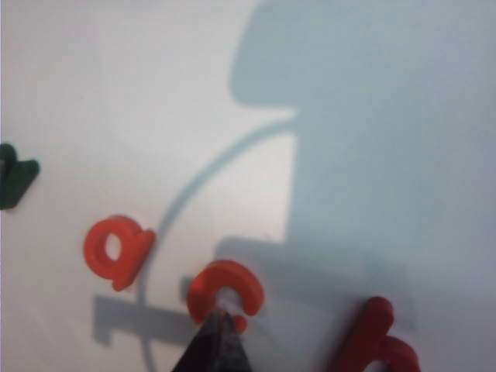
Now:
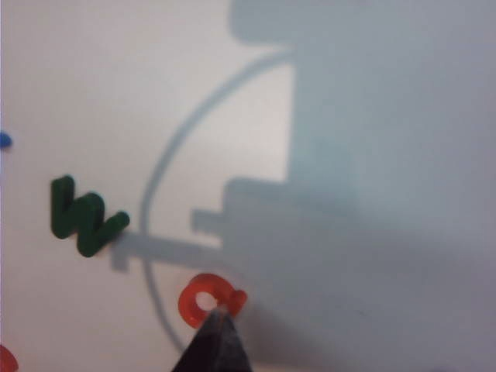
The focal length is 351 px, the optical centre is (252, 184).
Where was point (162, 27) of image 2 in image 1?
out of view
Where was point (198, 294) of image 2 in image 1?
[102, 237]
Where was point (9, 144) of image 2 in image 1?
out of view
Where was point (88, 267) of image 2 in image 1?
[1, 225]
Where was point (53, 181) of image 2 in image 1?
out of view
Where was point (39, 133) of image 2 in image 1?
out of view
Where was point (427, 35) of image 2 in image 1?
out of view
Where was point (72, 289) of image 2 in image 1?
out of view
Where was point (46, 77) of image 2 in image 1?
out of view
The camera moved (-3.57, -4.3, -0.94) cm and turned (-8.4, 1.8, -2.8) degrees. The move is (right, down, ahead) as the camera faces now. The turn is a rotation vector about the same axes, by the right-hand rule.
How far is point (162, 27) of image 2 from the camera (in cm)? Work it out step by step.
Same point in image 1: out of view, so can't triangulate
Estimated depth ≈ 11.1 cm
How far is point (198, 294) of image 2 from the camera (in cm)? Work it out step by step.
Same point in image 1: (102, 237)
Lens distortion: small
With the camera's turn undone = (102, 237) rotated by (8.4, -1.8, 2.8) degrees = (89, 178)
Shift in y = 178 - 294 = -116 px
Pixels from centre = 178 - 184 = -6 px
Depth = (focal length · move down - pixels from centre · move ahead) / shift = (351 · (-4.3) - (-6) · (-0.94)) / (-116) = (-1509.3 - 5.64) / (-116) = -1514.94 / (-116) = 13.1 cm
